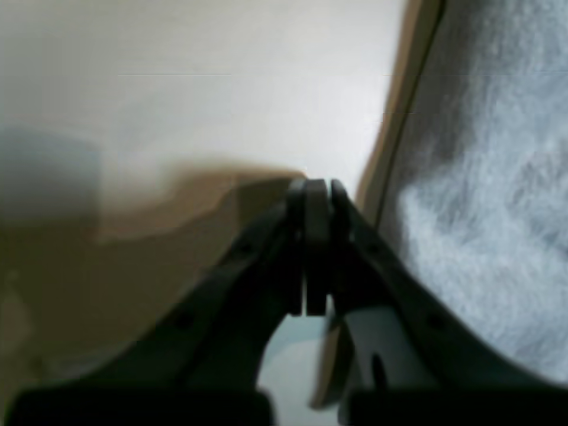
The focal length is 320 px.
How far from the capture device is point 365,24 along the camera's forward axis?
105 millimetres

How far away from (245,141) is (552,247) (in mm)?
175

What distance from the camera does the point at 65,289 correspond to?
11.5 cm

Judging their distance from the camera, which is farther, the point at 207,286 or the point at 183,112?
the point at 183,112

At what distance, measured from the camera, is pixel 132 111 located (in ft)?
0.329

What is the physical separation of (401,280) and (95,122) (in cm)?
9.6

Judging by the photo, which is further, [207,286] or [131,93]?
[131,93]

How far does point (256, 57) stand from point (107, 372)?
0.091 meters

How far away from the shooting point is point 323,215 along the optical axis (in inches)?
3.84

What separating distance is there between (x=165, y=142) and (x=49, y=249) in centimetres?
5.1

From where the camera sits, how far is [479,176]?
126 mm

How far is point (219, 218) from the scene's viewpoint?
4.64 inches

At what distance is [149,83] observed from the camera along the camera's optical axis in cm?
9.9

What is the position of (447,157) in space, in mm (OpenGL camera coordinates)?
(64, 22, -121)

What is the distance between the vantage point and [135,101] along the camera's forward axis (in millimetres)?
100

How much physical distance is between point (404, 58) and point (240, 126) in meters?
0.063

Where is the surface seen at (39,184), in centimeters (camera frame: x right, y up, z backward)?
(-7.3, 0.9, -10.3)

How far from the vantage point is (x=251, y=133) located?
0.109 metres

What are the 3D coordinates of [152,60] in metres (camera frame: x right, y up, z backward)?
(-0.037, 0.044, -0.097)

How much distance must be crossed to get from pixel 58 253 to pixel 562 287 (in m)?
0.243

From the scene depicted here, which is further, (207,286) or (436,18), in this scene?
(436,18)
